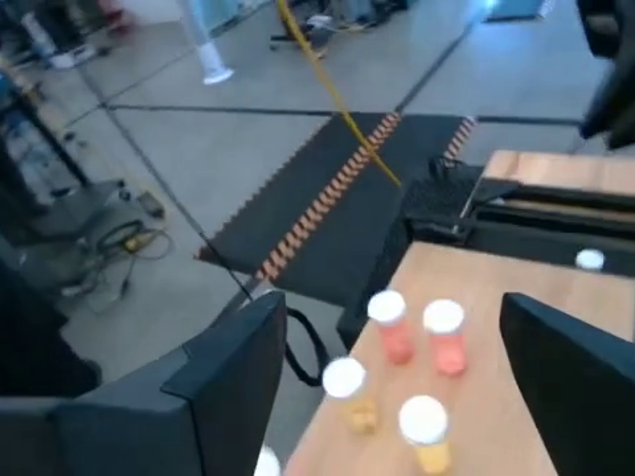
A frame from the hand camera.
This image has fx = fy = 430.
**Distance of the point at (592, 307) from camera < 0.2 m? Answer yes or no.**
no

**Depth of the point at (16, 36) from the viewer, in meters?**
4.91

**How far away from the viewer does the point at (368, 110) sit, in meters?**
2.84

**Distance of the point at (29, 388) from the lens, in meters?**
1.59

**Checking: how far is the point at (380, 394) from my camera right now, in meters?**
0.32

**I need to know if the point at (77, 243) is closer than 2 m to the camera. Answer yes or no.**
no

